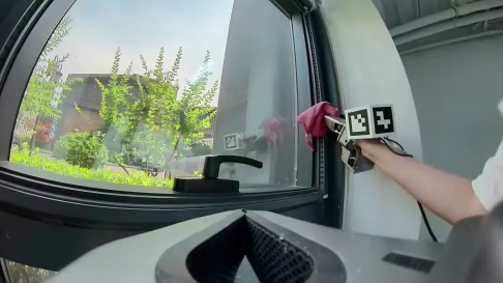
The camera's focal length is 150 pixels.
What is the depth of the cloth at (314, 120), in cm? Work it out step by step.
Physical span ~ 12.1 cm
Edges: (304, 135), (329, 102)
Span in pixels = sqrt((329 - 304)**2 + (135 - 102)**2) = 41 px
Depth = focal length * physical span / span in pixels = 150 * 12.1 / 41 = 44.3 cm
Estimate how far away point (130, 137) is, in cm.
23.9
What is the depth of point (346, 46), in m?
0.48
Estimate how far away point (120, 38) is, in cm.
22.7
